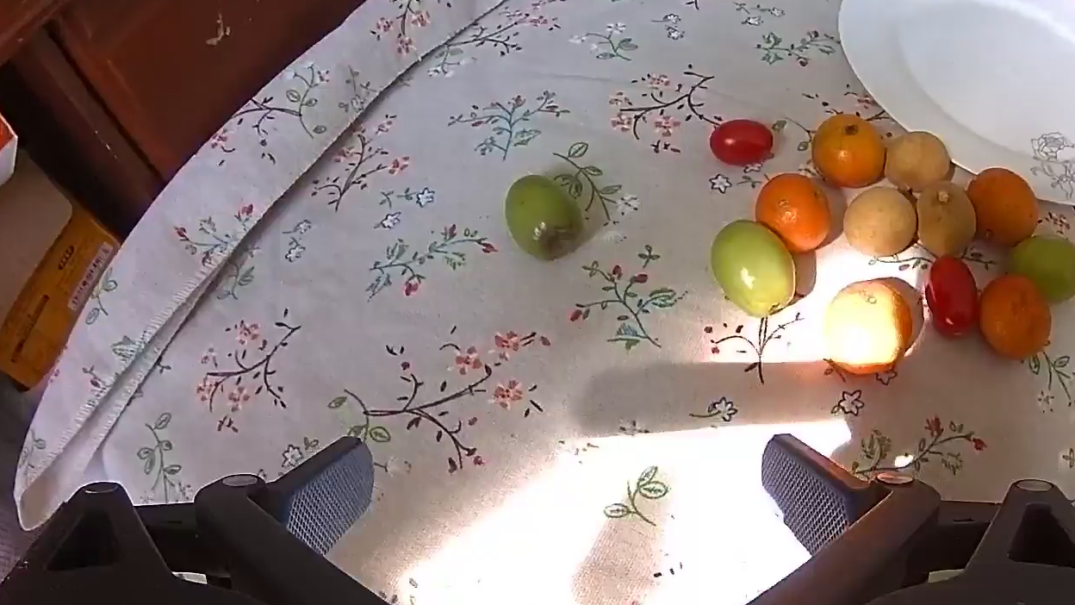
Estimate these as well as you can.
Q: Does the dark-green oval fruit at (541, 212) have a width below 0.02 meters? (yes/no)
A: No.
Q: In the image, to move the flowery cloth at (565, 426) to the white plate at (972, 53), is the direction down or up?
A: Up.
Q: If we moved the green fruit at (756, 271) instead of the camera, which way sideways would it need to go to be horizontally centred in the photo?
A: Left.
Q: right or left: where does the flowery cloth at (565, 426) have to go to get to the white plate at (972, 53)?
A: Right.
Q: Which way, up or down in the image, would the dark-green oval fruit at (541, 212) have to slide to end up at the white plate at (972, 53)?
A: Up.
Q: To be placed on the white plate at (972, 53), does the green fruit at (756, 271) have to go down or up in the frame?
A: Up.
